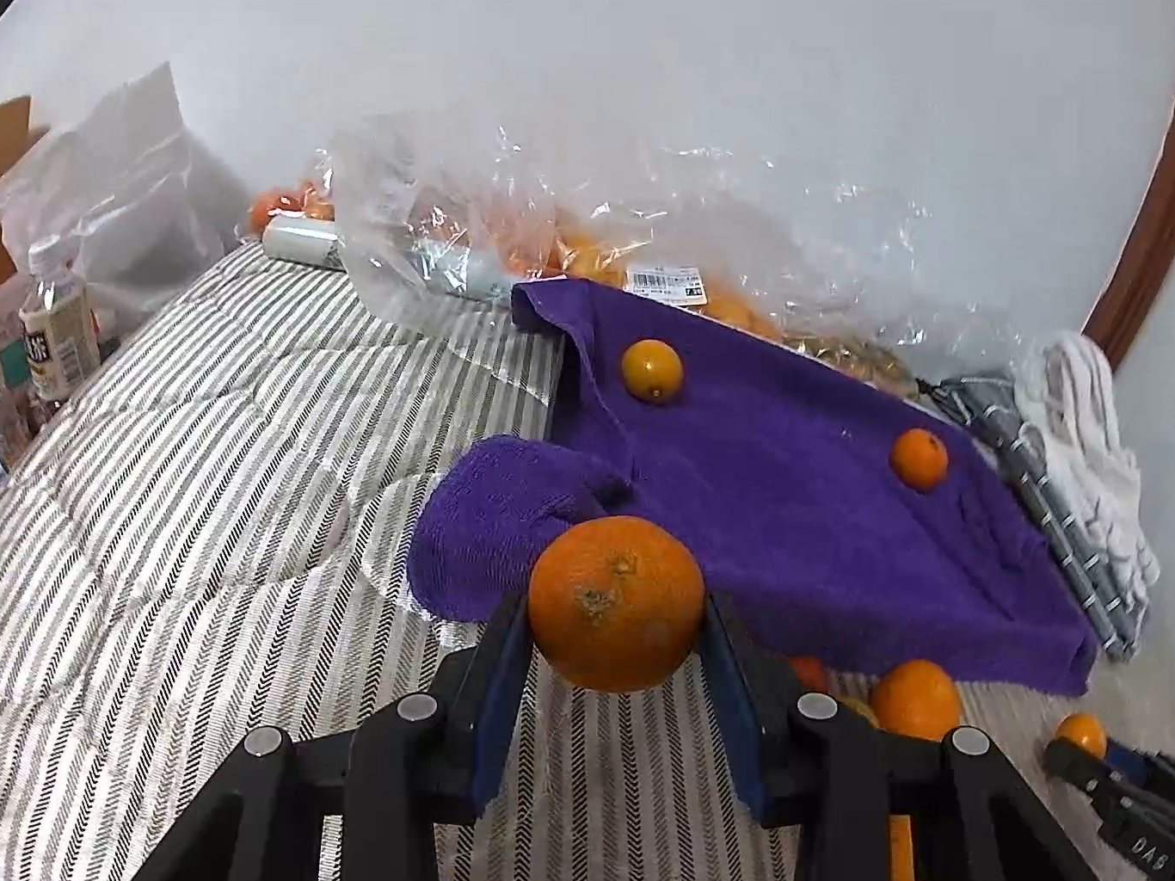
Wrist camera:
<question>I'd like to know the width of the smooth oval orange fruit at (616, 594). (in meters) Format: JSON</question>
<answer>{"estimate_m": 0.037}</answer>
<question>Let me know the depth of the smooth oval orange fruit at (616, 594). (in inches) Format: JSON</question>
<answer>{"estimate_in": 4.1}</answer>
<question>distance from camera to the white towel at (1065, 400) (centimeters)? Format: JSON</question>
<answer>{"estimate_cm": 36.7}</answer>
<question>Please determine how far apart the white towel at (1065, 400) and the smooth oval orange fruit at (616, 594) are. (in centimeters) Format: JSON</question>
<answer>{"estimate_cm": 51.4}</answer>
